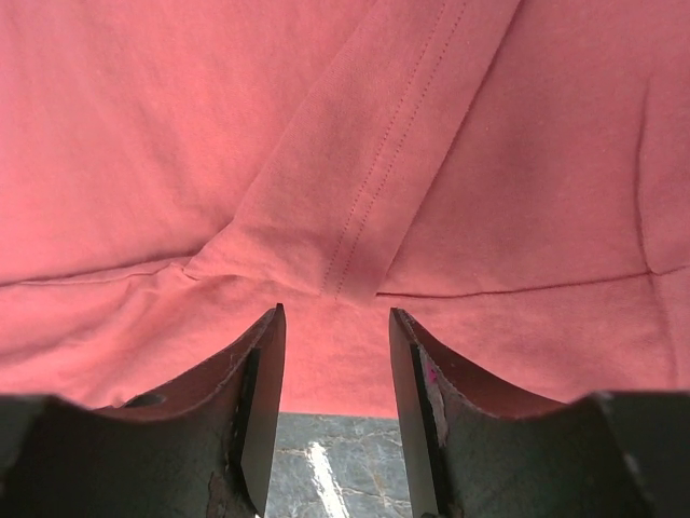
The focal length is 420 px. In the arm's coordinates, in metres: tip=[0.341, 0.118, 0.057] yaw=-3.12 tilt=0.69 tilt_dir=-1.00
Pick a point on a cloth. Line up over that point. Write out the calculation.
Cloth: at (470, 164)
Spot straight below the gripper: (374, 283)
Gap right in the picture: about 0.036 m
Gap up in the picture: about 0.051 m
Picture right, in the arm's axes = (cos(yaw), sin(yaw)) = (cos(-3.12), sin(-3.12)) = (-1.000, -0.022)
Picture up, in the arm's axes = (-sin(yaw), cos(yaw)) = (0.022, -1.000)
Move = gap right * picture right + gap up * picture up = 0.036 * (-1.000, -0.022) + 0.051 * (0.022, -1.000) = (-0.035, -0.052) m
Target = tip + move = (0.341, 0.118) + (-0.035, -0.052) = (0.306, 0.066) m
Distance to move = sqrt((-0.035)^2 + (-0.052)^2) = 0.063 m
Lined up before the move (within 0.02 m)? 0.063 >= 0.02, so no
